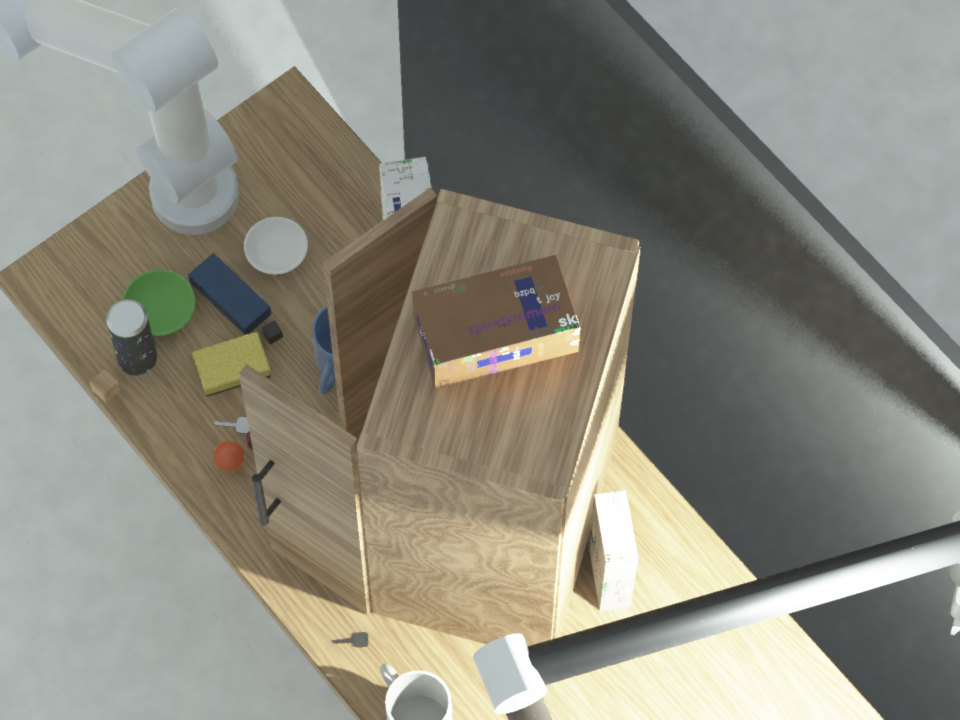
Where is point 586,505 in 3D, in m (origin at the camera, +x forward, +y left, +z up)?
(3.542, -0.130, -0.178)

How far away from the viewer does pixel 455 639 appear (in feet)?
12.126

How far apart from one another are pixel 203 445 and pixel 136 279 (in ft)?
0.824

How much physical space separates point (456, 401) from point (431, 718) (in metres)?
0.607

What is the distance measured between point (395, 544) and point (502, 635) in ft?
0.884

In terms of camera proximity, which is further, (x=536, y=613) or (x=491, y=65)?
(x=491, y=65)

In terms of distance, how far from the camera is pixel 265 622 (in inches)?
179.85

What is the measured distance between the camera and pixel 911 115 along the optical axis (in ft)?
16.184

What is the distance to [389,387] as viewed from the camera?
3.207 metres

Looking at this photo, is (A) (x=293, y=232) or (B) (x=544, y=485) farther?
(A) (x=293, y=232)

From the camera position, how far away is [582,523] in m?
3.557

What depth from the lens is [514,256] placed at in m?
3.271

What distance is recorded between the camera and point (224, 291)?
3.861m

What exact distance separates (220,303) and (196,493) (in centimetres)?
26.3

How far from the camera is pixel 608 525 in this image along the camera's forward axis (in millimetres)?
3558

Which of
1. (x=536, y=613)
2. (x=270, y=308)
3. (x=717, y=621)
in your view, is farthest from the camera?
(x=270, y=308)

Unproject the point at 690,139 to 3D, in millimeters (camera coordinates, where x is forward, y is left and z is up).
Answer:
(3530, -257, 269)
